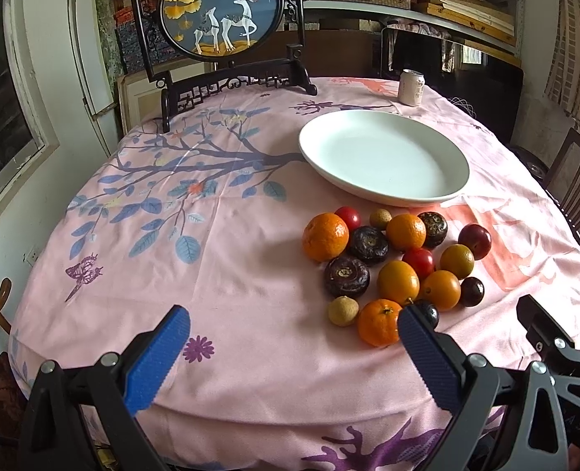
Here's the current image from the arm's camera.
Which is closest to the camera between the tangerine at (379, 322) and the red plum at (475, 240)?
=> The tangerine is in front.
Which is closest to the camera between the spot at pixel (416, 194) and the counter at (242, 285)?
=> The counter at (242, 285) is in front.
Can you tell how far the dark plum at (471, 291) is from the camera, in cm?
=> It's about 18.4 centimeters away.
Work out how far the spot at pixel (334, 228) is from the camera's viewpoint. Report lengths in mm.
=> 220 millimeters, roughly.
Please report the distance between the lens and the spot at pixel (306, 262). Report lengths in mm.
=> Looks like 242 millimeters.
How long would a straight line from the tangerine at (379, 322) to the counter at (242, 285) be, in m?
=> I'd say 0.124 meters.
